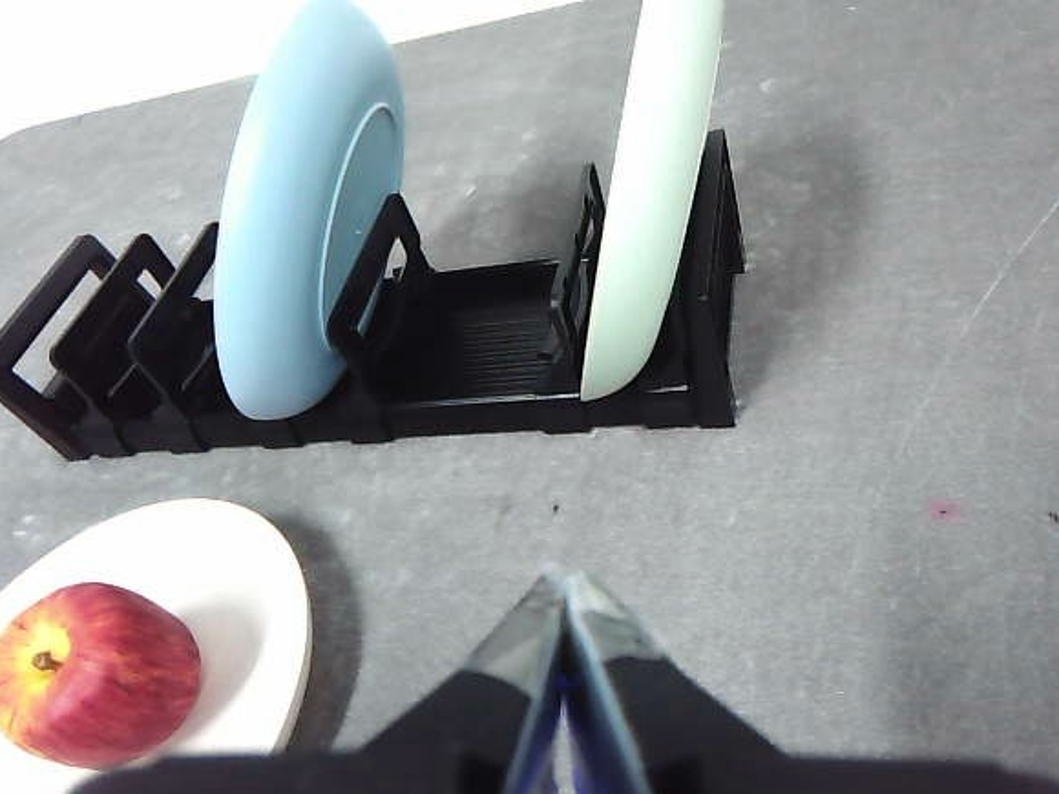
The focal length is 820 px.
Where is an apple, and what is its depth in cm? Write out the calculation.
Location: (90, 670)
Endpoints: (7, 627), (178, 730)
Span in pixels = sqrt((178 - 7)^2 + (730 - 627)^2) = 200 px
True span ≈ 7.8 cm
Distance = focal length * true span / span in pixels = 820 * 7.8 / 200 = 32.0 cm
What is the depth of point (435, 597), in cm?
37.1
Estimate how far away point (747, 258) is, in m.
0.454
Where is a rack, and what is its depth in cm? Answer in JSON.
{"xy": [386, 356], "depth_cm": 44.7}
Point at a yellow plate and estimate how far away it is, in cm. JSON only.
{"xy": [241, 586], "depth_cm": 39.2}
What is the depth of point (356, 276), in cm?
41.2
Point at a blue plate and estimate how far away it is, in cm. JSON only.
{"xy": [305, 201], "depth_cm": 32.7}
